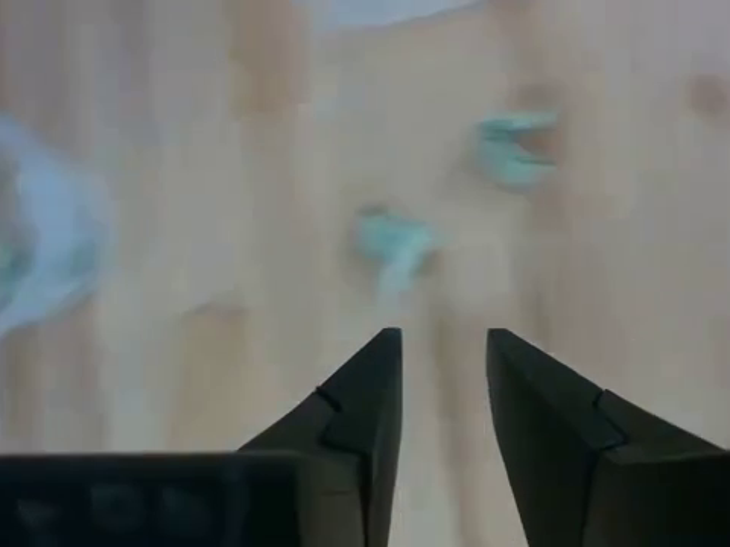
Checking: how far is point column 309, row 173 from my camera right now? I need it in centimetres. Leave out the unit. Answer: 23.7
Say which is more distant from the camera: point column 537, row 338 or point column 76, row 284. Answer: point column 76, row 284
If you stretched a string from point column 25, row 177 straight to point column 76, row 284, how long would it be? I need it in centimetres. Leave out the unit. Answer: 7.0
